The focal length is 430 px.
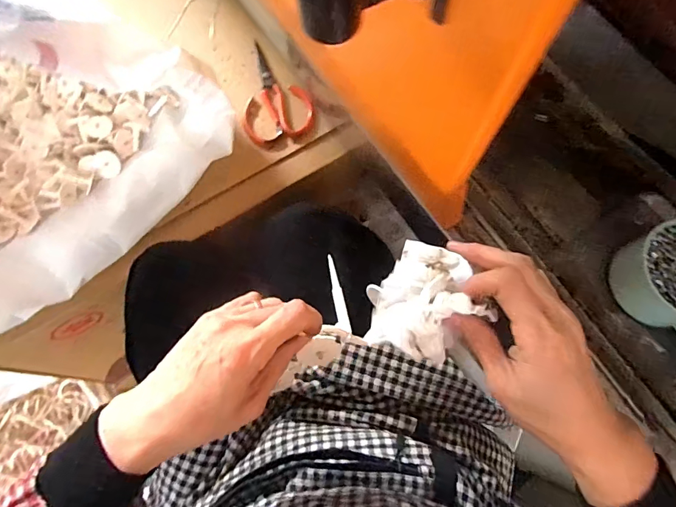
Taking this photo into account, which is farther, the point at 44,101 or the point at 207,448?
the point at 44,101

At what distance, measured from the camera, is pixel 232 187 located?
0.63m

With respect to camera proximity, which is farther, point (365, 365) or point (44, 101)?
point (44, 101)

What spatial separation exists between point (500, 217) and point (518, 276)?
0.27m

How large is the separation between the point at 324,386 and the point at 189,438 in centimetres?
21.9

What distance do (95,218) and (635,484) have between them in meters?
0.64

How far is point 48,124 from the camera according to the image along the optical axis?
1.934 feet

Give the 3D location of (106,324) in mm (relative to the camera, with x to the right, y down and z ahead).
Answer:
(-336, 104, 632)

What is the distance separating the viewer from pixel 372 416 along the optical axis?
458 millimetres

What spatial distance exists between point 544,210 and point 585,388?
0.948 ft

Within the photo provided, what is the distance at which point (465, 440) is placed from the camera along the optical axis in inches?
18.60

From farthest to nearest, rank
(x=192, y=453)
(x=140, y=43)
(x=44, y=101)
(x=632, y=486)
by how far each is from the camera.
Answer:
(x=44, y=101) > (x=140, y=43) > (x=192, y=453) > (x=632, y=486)

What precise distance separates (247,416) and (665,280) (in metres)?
0.40

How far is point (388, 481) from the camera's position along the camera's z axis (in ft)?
1.29

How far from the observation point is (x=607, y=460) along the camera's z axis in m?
0.26

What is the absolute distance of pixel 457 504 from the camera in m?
0.41

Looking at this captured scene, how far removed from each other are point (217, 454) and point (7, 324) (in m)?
0.29

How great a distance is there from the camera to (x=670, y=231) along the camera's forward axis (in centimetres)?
41.3

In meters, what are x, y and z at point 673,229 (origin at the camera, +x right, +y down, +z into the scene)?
(0.331, -0.024, 0.413)

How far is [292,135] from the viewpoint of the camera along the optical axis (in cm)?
63.8

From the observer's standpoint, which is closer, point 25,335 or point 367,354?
point 367,354

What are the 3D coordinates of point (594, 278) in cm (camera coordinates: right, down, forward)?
(28.3, 2.7, 46.4)

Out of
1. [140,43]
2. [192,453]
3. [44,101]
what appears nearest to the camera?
[192,453]
